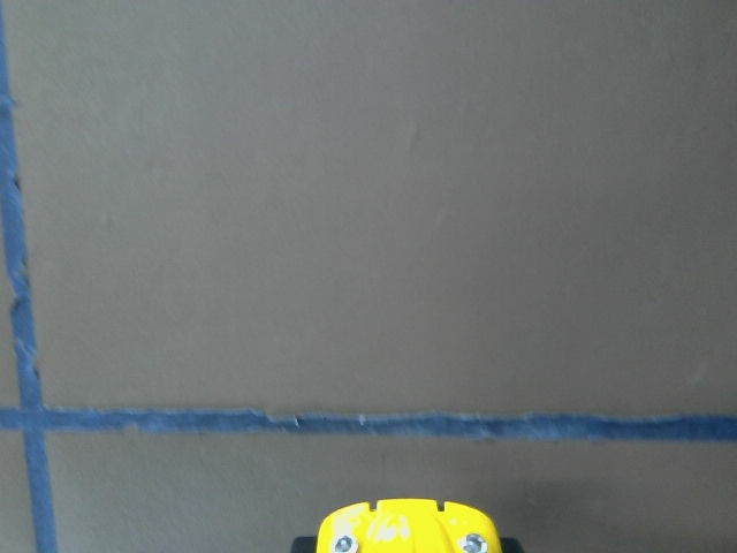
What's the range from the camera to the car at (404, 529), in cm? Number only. 13.3
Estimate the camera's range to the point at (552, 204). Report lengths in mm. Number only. 195
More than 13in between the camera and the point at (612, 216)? no
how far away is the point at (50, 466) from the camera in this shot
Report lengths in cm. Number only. 22.8
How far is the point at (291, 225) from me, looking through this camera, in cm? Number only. 20.6
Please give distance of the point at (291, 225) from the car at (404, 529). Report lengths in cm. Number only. 11.7
